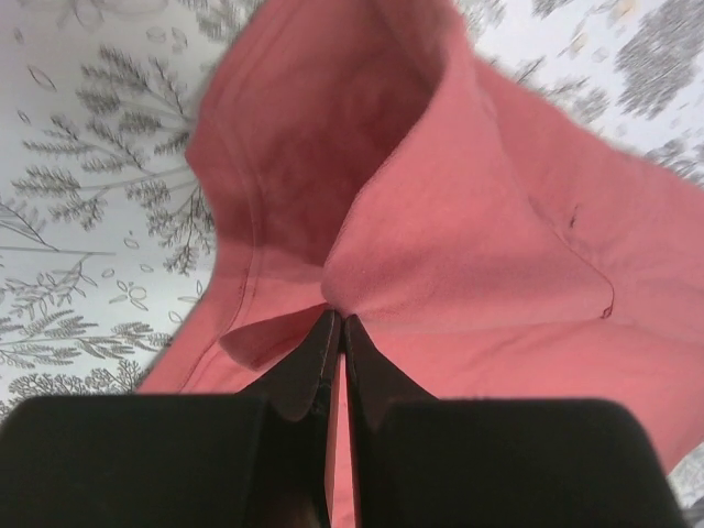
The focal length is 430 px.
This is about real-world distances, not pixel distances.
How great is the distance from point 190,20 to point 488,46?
13.6 cm

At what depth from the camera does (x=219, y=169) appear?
20.0 cm

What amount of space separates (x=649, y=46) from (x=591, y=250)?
0.126 meters

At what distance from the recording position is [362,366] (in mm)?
94

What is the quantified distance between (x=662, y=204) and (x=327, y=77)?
251mm

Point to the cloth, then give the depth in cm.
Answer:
[440,220], 21.3 cm

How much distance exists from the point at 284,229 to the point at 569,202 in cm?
18.0

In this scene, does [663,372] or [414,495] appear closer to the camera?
[414,495]

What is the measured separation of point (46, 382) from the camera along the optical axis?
0.236 meters

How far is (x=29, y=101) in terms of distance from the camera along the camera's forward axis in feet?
0.550

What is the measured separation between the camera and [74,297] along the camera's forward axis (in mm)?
215

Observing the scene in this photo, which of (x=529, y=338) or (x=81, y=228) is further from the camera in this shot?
(x=529, y=338)

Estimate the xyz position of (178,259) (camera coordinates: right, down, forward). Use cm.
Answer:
(-8.4, -0.5, 22.0)

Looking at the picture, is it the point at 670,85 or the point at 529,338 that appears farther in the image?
the point at 529,338

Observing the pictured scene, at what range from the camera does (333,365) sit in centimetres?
9.4

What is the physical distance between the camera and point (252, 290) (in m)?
0.236

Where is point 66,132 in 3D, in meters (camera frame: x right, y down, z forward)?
(-0.115, -0.056, 0.177)

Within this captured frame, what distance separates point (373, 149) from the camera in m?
0.215
